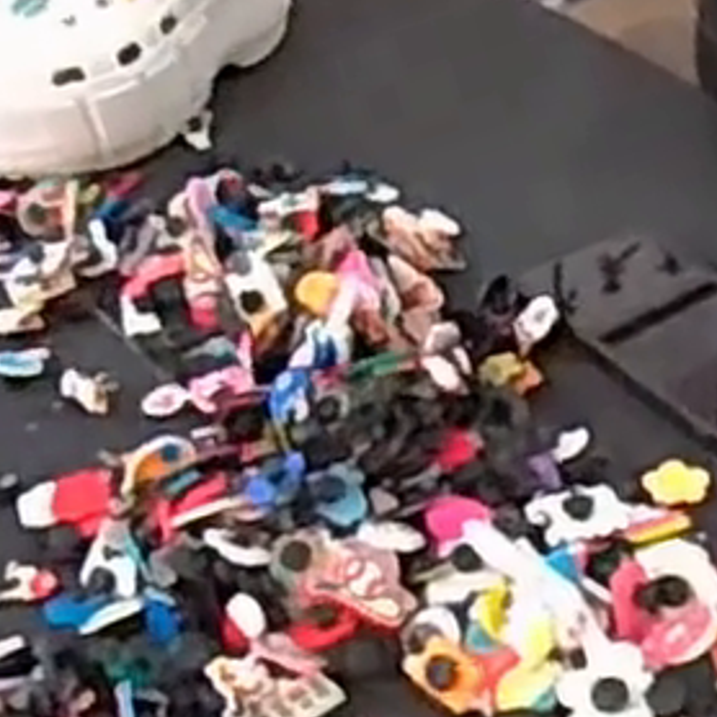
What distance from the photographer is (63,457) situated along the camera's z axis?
71.1 centimetres

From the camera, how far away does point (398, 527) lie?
61.9 centimetres

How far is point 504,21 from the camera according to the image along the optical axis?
103.1 centimetres

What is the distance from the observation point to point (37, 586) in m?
0.631

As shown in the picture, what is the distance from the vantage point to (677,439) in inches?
26.41

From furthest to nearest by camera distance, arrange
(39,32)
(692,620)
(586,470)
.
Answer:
(39,32)
(586,470)
(692,620)

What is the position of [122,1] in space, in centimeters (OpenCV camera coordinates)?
(-12.7, -19.1, 90.2)

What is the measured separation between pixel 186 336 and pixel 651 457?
0.216 m

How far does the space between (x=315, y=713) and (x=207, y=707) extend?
35mm

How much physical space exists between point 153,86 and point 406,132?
14.0 cm

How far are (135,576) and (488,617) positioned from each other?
0.131 metres

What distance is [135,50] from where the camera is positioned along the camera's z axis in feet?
2.926

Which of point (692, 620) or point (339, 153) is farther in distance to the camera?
point (339, 153)

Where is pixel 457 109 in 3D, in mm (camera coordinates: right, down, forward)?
(55, -139, 948)

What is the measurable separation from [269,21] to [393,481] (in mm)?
451

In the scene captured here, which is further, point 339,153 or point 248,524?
point 339,153

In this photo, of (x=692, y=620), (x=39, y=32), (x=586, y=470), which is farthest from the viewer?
(x=39, y=32)

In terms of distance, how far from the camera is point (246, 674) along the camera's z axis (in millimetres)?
563

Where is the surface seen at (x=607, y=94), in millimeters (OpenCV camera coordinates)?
(137, -146, 937)

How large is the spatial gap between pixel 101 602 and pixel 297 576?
0.236 ft

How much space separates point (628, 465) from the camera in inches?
26.12

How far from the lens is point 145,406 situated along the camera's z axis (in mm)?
721

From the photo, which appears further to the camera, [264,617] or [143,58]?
[143,58]
